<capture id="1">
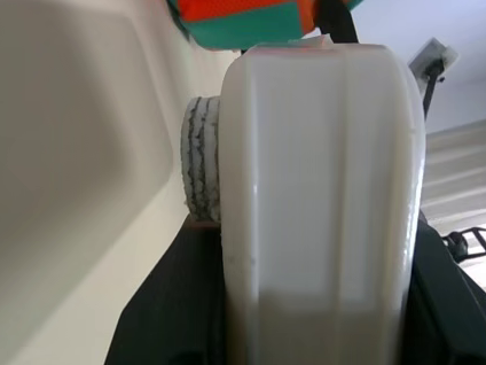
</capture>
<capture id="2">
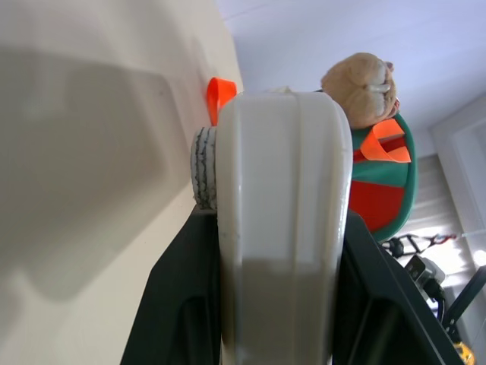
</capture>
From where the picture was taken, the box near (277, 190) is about 2.5 inches away.
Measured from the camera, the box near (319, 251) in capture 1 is 2.4 inches away.
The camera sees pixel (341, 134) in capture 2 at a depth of 2.5 inches.
